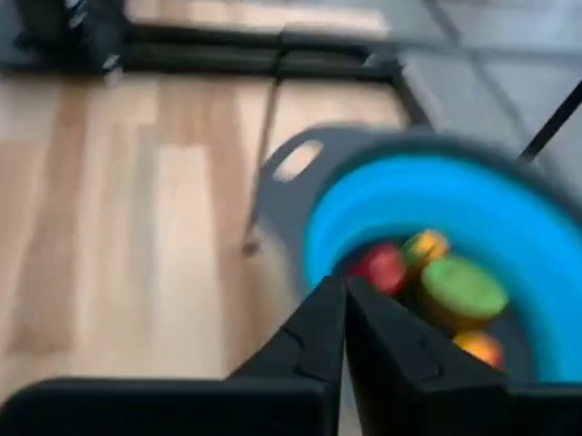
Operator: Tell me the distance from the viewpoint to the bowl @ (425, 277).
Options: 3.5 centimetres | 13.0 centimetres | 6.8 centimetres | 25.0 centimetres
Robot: 25.0 centimetres
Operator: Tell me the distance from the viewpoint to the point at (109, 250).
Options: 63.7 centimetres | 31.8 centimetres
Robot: 31.8 centimetres
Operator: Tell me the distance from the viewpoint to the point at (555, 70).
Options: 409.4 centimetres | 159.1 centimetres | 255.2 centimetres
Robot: 255.2 centimetres
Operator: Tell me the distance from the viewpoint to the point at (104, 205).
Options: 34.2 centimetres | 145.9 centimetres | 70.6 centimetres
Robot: 34.2 centimetres
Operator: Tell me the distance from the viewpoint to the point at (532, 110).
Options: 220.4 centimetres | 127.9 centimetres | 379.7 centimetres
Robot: 220.4 centimetres
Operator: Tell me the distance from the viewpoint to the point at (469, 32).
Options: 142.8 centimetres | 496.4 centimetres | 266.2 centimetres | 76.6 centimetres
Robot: 266.2 centimetres
